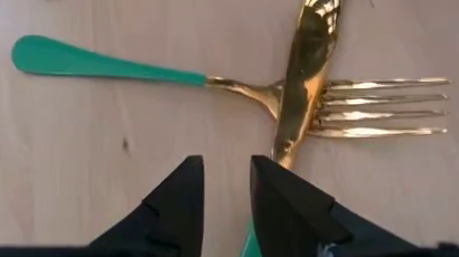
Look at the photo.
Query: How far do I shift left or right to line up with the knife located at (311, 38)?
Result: right: 42 mm
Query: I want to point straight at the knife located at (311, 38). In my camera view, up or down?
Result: up
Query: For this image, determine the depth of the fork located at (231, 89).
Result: 169 mm
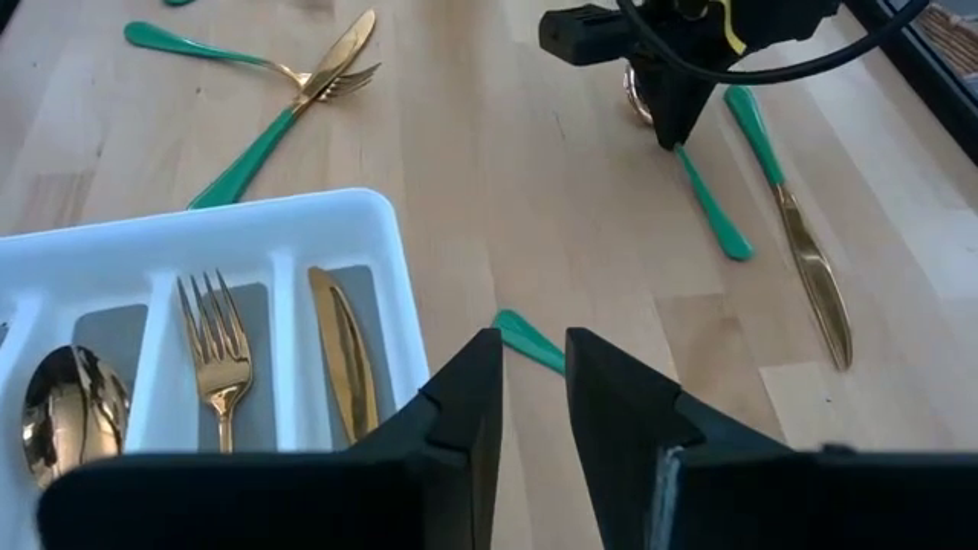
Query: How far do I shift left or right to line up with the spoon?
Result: left: 194 mm
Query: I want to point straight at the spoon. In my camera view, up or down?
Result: down
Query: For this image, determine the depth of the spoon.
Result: 209 mm
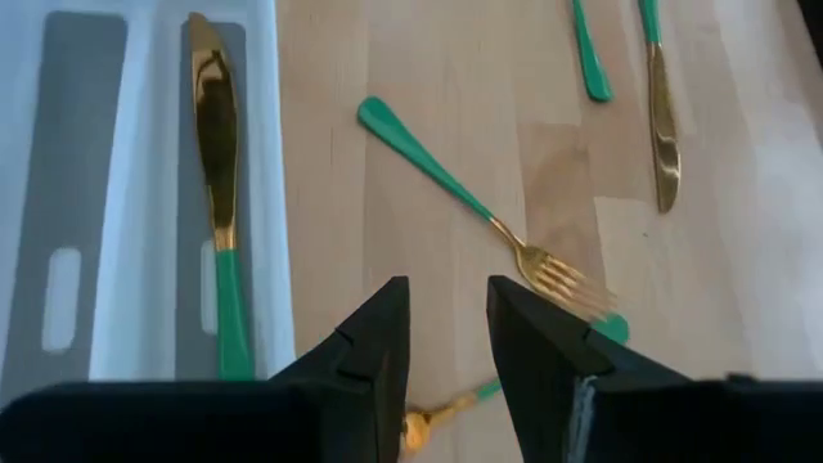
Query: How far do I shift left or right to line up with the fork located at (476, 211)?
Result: right: 26 mm
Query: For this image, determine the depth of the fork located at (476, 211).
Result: 236 mm
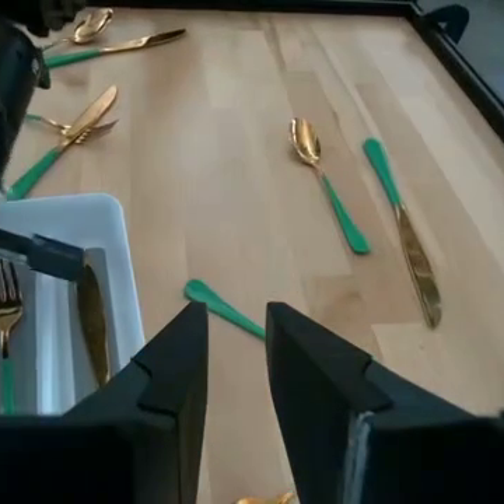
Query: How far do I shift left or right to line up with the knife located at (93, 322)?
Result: left: 88 mm
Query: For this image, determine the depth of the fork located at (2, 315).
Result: 337 mm
